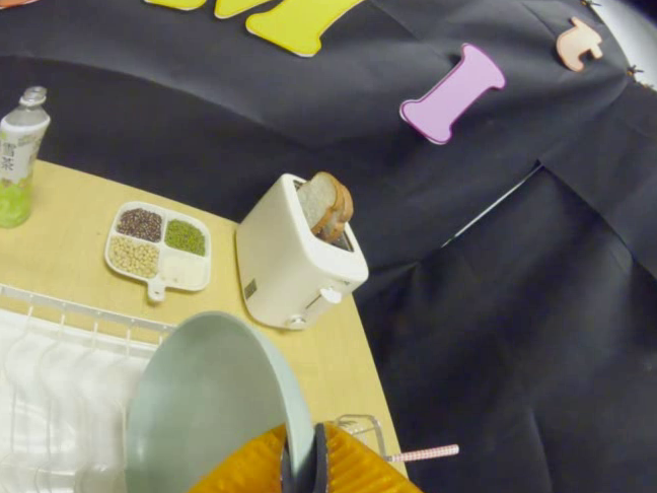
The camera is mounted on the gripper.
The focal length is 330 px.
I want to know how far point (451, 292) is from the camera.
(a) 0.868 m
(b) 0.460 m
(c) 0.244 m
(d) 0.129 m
a

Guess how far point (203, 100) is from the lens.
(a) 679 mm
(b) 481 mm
b

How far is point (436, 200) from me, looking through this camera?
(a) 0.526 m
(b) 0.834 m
b

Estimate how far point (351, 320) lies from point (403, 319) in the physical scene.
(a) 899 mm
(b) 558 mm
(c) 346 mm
c

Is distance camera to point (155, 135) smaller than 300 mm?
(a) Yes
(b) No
b

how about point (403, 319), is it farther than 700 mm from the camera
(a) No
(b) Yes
b

